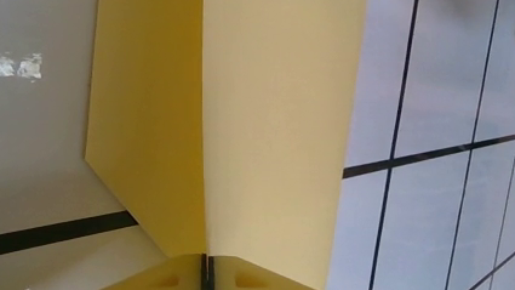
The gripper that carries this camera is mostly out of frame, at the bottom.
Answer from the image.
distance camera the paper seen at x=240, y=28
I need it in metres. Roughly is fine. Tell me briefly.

The paper seen at x=240, y=28 sits about 0.12 metres away.

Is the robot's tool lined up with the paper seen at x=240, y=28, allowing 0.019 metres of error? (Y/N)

N

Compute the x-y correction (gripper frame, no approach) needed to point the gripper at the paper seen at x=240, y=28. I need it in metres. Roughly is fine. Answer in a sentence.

It's 0.01 metres right and 0.04 metres up in the gripper's frame.

